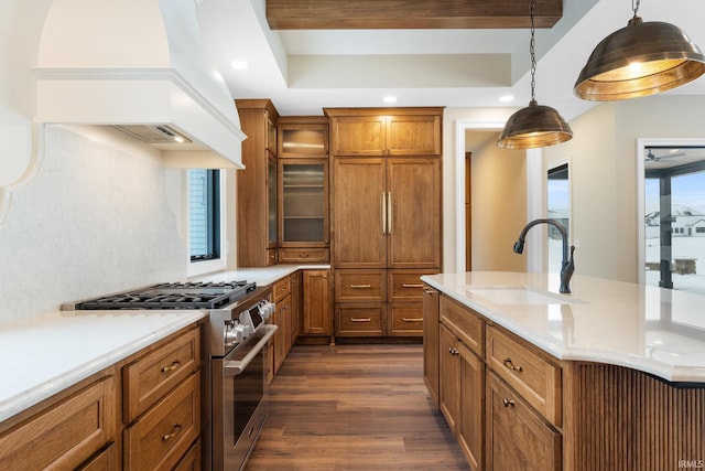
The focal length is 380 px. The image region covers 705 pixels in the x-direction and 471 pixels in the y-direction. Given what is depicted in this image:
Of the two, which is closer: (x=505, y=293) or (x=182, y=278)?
(x=505, y=293)

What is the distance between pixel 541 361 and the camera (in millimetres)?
1096

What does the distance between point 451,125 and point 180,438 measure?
3.80 meters

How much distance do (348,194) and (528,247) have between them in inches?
89.2

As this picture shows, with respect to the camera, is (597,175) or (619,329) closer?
(619,329)

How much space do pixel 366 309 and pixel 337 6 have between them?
283 cm

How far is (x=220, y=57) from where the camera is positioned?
292cm

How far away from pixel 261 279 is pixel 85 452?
183cm

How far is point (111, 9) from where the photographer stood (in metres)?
1.33

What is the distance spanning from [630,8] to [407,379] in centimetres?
292

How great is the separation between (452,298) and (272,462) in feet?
4.20

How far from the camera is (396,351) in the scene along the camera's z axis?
12.6ft

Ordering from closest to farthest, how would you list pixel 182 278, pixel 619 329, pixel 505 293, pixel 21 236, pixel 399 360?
pixel 619 329 → pixel 21 236 → pixel 505 293 → pixel 182 278 → pixel 399 360

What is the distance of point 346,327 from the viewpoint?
408cm

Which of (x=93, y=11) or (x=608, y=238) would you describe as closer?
(x=93, y=11)

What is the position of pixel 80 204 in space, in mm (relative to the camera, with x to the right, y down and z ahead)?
(-1181, -134, 1634)

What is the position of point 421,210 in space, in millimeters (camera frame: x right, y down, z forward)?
(750, -276, 4094)

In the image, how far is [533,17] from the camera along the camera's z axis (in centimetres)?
270

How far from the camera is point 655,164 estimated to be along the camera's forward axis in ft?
13.0

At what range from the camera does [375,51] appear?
3.56m

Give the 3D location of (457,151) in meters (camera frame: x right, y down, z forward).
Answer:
(1.15, -0.91, 4.09)

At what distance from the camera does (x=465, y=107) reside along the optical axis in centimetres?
413

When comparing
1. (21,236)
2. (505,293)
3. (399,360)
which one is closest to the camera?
(21,236)
